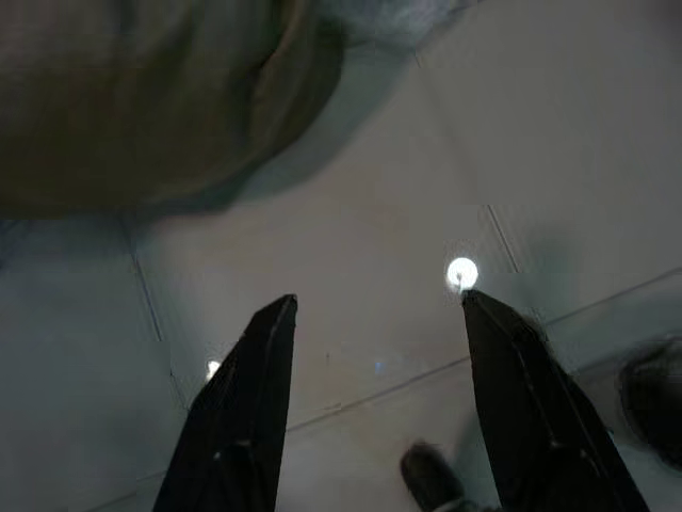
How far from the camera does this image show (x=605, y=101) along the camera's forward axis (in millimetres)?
822

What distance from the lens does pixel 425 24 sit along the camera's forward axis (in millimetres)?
816

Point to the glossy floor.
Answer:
[373,191]

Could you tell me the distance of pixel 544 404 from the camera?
0.072 meters

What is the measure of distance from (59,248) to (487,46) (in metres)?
0.891

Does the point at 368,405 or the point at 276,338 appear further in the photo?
the point at 368,405

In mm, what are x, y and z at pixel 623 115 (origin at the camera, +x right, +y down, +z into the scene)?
(526, -261, 819)

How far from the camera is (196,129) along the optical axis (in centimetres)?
53.0

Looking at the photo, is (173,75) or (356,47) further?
(356,47)

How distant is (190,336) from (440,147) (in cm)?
55.1

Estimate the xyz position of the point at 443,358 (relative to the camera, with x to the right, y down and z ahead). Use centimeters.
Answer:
(15.7, 16.5, 69.1)

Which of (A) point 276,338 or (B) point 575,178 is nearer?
(A) point 276,338

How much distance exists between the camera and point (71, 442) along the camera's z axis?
30.53 inches

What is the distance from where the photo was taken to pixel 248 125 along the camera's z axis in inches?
22.32

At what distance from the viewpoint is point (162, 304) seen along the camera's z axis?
0.765 meters

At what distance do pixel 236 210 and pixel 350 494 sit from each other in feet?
1.680

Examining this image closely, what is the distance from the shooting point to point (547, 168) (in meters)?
0.791

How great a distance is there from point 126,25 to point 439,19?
23.92 inches
